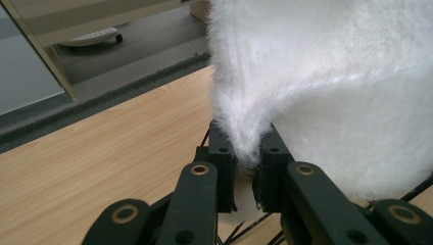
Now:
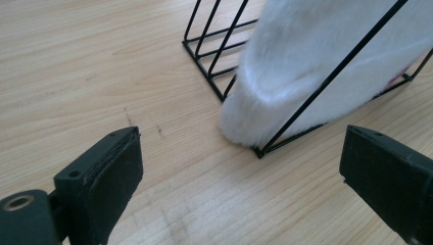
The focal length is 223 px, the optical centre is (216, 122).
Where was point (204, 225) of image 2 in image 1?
out of view
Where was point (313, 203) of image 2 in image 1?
out of view
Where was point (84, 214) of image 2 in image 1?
on the gripper
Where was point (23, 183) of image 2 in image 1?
out of view
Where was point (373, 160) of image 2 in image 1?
on the gripper
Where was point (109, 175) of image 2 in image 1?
on the gripper
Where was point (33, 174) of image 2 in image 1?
out of view
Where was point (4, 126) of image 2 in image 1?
out of view
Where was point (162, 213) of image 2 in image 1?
out of view
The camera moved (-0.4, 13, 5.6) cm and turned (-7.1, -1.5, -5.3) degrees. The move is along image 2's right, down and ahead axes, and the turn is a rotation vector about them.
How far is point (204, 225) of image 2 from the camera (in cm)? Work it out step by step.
In image 1: out of view, so can't triangulate
Depth ≈ 15.1 cm
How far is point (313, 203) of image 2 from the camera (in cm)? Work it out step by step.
In image 1: out of view, so can't triangulate
Depth ≈ 16.1 cm
